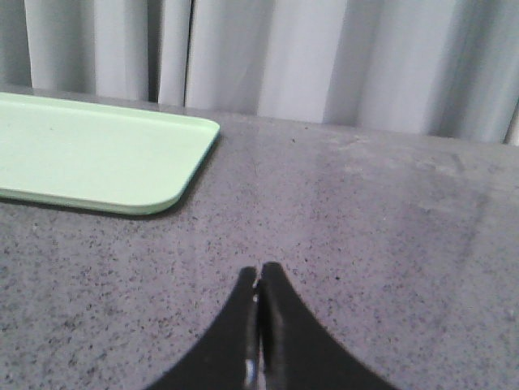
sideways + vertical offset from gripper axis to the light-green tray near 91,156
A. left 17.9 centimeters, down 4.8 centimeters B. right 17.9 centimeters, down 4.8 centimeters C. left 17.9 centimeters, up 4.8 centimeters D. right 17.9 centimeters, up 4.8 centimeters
A
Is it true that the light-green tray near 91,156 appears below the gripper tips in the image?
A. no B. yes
A
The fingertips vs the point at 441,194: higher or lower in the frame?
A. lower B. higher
A
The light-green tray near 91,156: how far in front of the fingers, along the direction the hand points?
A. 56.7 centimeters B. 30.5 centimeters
B
